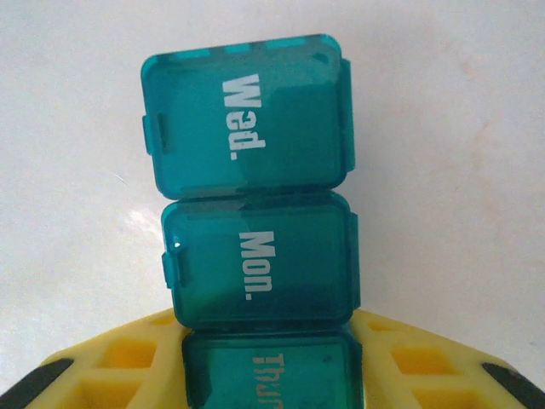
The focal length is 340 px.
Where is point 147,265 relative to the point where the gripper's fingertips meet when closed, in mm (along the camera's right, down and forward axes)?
(-47, -11, 31)

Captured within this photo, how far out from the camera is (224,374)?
63 millimetres

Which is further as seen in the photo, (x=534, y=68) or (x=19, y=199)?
(x=19, y=199)

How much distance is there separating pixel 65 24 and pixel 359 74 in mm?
104

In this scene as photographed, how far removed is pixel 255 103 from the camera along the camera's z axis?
0.062 meters

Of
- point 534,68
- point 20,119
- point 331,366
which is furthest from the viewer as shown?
point 20,119

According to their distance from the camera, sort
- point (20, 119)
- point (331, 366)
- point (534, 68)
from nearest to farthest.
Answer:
point (331, 366)
point (534, 68)
point (20, 119)

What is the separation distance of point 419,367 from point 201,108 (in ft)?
0.211

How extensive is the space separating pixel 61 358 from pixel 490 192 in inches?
4.53

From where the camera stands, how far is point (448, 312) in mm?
105

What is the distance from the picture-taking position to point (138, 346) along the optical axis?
69 millimetres

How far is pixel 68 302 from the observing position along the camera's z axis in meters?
0.135

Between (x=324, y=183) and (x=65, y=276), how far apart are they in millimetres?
120

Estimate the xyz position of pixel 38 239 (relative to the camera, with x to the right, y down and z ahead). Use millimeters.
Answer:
(-93, 14, 133)

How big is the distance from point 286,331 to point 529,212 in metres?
0.081

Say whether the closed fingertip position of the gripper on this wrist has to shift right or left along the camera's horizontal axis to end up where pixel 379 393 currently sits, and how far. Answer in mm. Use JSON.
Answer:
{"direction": "right", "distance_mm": 18}

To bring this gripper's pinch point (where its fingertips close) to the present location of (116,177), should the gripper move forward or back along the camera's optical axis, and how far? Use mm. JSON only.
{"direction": "forward", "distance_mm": 28}

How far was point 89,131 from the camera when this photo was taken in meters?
0.121

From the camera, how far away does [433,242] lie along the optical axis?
0.103m

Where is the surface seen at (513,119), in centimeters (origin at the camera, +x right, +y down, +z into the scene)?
(6.9, -2.4, 9.4)

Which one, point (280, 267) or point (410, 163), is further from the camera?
point (410, 163)

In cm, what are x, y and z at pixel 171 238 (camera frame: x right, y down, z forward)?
(-2.0, 0.7, 6.8)

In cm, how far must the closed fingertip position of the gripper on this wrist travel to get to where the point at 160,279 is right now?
5.3

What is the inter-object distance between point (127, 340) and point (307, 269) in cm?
4.1

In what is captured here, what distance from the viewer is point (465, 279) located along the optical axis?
0.337 feet

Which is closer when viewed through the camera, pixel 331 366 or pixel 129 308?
pixel 331 366

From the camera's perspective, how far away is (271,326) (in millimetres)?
69
